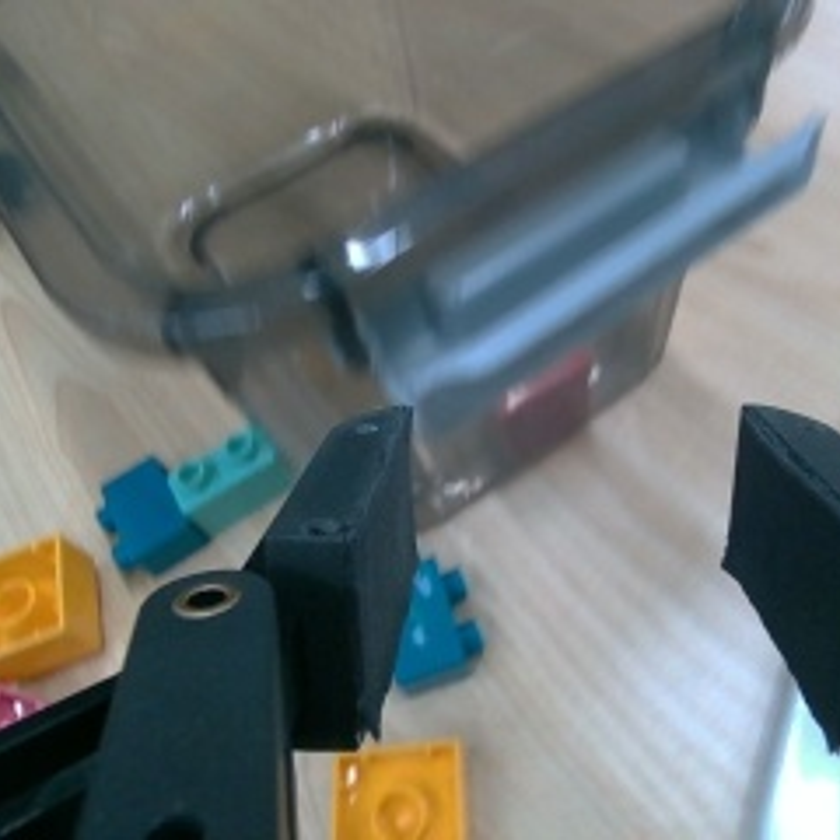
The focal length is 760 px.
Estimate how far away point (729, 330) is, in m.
0.261
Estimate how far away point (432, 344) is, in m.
0.136
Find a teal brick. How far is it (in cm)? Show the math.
Pixel: (232, 481)
Edge pixels: (213, 453), (250, 513)
Apparent span = √((250 - 213)² + (513 - 453)²) = 70 px
Physical span ≈ 2.2 cm
Depth = focal length × physical span / apparent span = 760 × 2.2 / 70 = 23.9 cm
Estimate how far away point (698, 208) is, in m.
0.130
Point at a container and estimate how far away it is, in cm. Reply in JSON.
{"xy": [208, 190], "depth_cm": 33.3}
